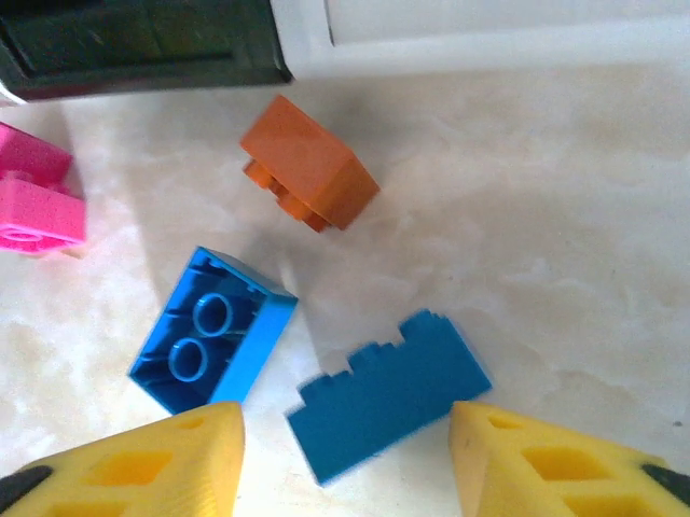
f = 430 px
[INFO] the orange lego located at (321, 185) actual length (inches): 1.7
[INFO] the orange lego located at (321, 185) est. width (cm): 2.5
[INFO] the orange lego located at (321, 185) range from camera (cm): 11.4
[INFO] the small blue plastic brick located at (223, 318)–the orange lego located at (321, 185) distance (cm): 5.3
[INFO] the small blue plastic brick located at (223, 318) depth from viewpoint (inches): 5.2
